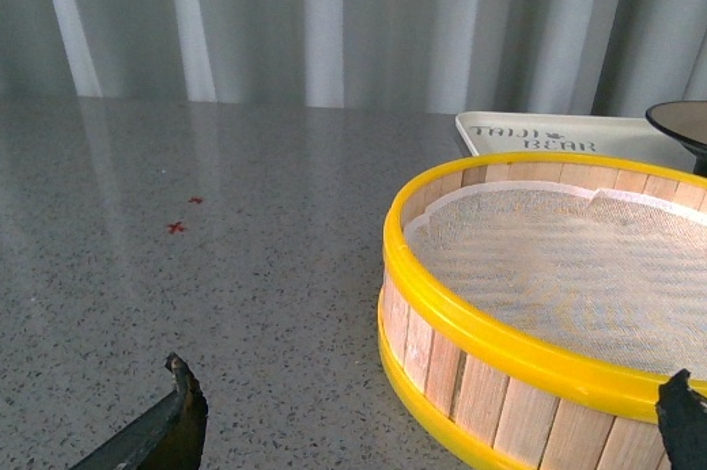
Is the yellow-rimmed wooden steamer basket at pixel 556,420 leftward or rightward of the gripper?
Right, judging by the image.
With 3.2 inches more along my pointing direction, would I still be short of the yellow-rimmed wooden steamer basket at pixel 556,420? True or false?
False.
